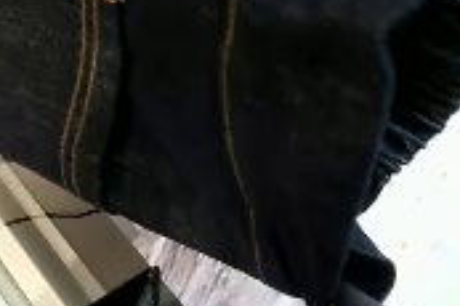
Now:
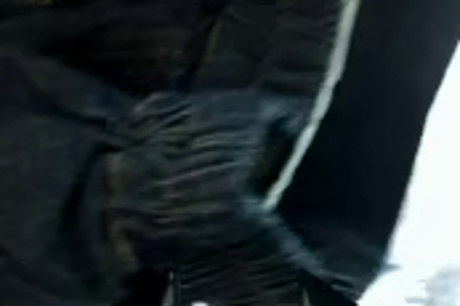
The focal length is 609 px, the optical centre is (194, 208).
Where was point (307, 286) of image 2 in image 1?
moved
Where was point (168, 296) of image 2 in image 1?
on the gripper
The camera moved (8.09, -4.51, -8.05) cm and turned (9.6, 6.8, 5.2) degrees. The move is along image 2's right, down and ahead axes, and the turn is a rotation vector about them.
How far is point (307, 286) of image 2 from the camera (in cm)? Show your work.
Match in image 1: it moved, so can't triangulate
Estimated depth ≈ 16.1 cm
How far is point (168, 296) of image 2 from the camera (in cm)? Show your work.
Match in image 1: it moves with the camera, so can't triangulate
Estimated depth ≈ 15.4 cm
